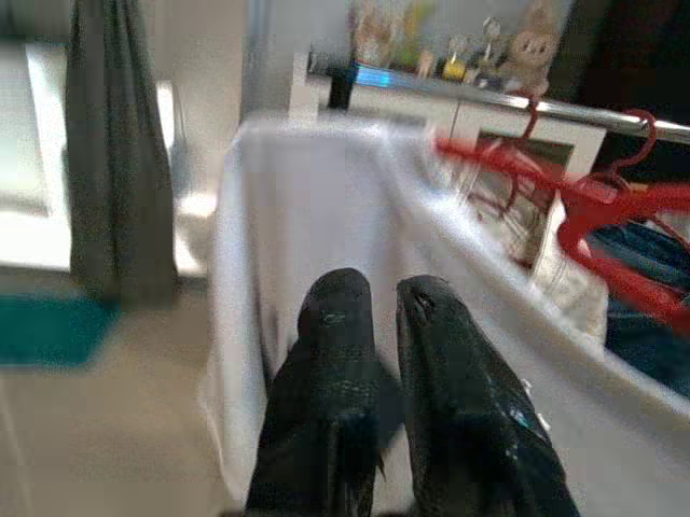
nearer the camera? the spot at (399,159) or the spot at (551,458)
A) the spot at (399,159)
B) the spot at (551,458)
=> B) the spot at (551,458)
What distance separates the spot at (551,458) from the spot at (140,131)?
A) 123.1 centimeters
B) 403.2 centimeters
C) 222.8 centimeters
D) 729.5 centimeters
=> A) 123.1 centimeters
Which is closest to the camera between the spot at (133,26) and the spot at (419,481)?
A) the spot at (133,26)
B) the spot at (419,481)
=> B) the spot at (419,481)
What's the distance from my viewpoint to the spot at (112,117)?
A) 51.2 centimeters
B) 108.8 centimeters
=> B) 108.8 centimeters
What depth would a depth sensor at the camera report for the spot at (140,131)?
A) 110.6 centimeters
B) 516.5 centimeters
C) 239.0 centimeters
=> A) 110.6 centimeters
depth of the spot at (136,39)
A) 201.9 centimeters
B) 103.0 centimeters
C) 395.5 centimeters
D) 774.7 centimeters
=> B) 103.0 centimeters
